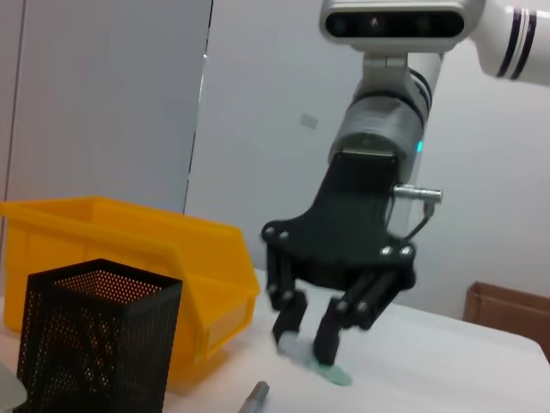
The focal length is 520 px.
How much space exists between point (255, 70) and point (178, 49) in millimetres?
149

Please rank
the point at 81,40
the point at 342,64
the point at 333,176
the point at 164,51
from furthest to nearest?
the point at 342,64, the point at 164,51, the point at 81,40, the point at 333,176

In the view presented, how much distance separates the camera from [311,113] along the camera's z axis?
926 mm

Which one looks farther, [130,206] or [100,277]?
[130,206]

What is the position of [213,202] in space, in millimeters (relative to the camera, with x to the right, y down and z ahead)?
(-102, -12, 959)

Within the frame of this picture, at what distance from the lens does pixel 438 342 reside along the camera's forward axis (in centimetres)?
67.4

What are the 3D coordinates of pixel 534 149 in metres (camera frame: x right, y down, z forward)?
(1.358, -0.306, 2.703)

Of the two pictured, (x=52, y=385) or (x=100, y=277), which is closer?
(x=52, y=385)

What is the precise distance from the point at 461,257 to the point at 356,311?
271.5 centimetres

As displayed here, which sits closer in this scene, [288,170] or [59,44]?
[59,44]

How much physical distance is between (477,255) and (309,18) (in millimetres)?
2260

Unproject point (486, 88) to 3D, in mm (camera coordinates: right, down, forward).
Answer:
(1102, -613, 2678)

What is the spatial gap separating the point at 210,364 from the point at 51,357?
203 mm

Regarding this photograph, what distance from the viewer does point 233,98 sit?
0.932 m

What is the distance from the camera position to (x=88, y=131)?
26.52 inches

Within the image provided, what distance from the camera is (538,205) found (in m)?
2.752

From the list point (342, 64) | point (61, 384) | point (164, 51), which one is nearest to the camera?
point (61, 384)

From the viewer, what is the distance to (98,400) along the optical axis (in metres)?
0.318

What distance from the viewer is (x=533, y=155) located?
271.1 cm

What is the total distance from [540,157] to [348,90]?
7.166ft

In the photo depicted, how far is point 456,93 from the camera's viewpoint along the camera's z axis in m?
2.700

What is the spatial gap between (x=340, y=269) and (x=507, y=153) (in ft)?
8.840

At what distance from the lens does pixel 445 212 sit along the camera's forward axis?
281.4 centimetres
